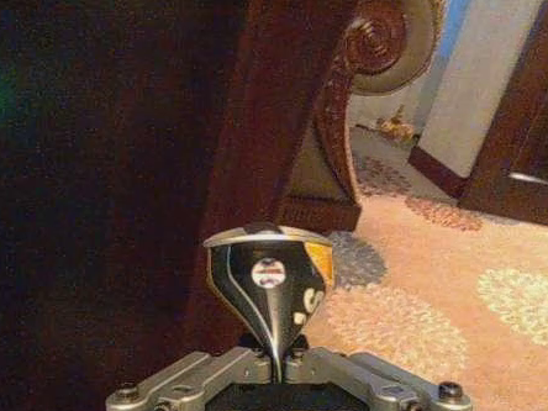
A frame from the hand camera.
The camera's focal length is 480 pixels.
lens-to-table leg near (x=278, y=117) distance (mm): 369
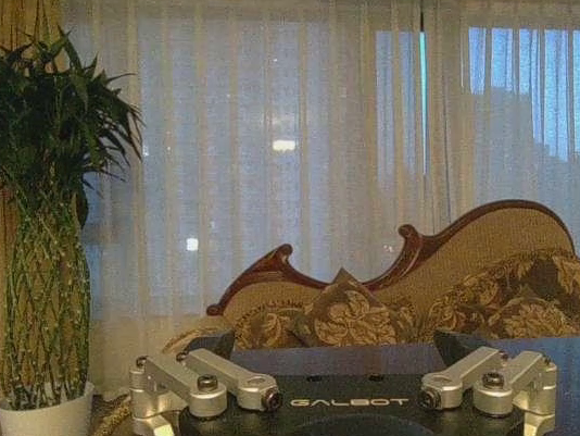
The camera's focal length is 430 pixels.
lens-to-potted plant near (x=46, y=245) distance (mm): 1686
